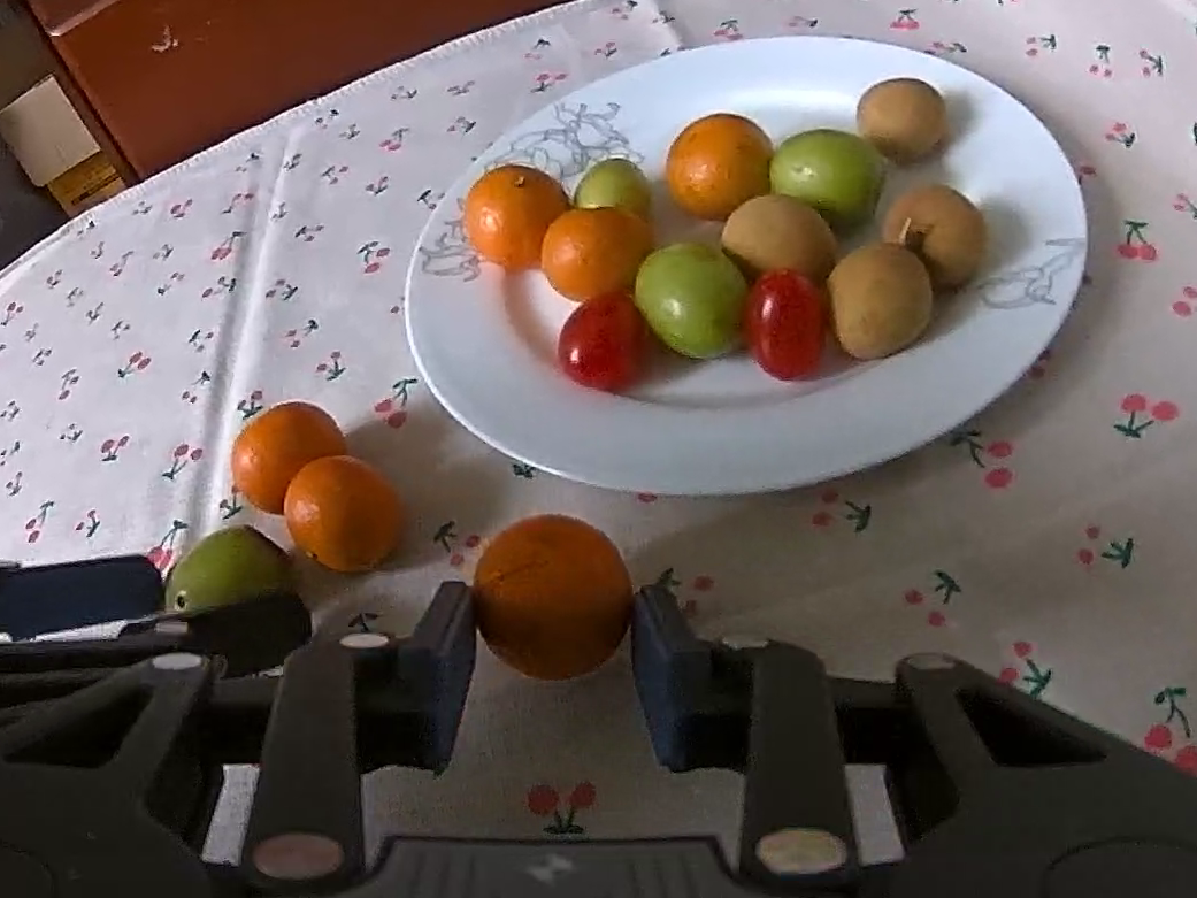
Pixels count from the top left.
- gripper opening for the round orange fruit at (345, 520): 31mm.
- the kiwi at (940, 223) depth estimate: 197mm.
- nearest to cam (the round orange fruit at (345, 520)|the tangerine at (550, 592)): The tangerine.
